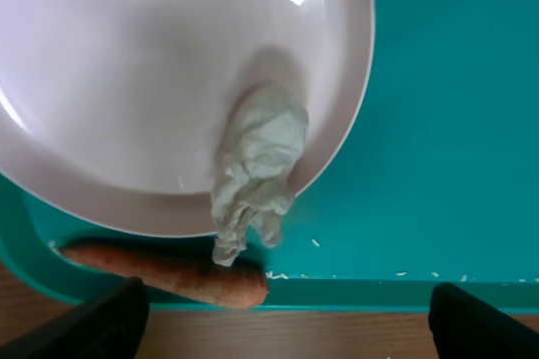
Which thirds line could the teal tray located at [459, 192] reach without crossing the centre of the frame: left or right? right
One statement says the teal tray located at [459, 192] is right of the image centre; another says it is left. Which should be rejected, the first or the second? the second
